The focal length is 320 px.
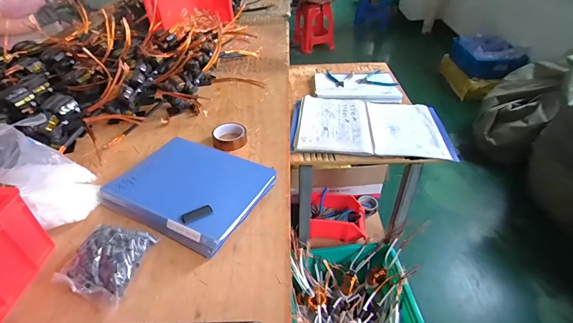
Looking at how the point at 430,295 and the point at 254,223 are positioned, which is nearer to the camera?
the point at 254,223

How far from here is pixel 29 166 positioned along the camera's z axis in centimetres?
63.4

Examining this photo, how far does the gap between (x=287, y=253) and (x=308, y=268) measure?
2.055 ft

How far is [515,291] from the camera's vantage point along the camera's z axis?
1.369m

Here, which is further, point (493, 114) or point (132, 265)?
point (493, 114)

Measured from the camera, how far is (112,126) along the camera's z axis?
95.2 centimetres

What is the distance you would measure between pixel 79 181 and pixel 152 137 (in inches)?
8.57

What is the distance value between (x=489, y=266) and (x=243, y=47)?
58.81 inches

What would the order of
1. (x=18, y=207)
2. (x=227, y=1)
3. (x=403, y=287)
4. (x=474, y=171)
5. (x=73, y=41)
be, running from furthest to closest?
(x=474, y=171) > (x=227, y=1) > (x=73, y=41) > (x=403, y=287) > (x=18, y=207)

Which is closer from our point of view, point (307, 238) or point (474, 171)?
point (307, 238)

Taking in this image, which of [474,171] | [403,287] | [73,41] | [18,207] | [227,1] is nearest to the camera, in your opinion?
[18,207]

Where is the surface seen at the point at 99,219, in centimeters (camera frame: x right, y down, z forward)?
(-39.3, 12.2, 67.2)

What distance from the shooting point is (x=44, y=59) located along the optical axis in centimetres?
112.6

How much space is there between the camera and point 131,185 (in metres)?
0.692

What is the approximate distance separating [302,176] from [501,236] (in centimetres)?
116.7

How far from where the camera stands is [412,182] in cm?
104.8

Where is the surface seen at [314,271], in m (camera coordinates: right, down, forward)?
(0.108, 0.418, 1.214)

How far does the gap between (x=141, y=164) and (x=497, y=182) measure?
191.3 centimetres

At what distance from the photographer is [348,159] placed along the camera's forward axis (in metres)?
0.900

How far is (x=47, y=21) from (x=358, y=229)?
1.872 m

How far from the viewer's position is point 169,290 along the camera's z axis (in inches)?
21.41

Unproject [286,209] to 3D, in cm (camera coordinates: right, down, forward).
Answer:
(0.0, 10.3, 69.3)

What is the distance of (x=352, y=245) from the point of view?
121.7 centimetres
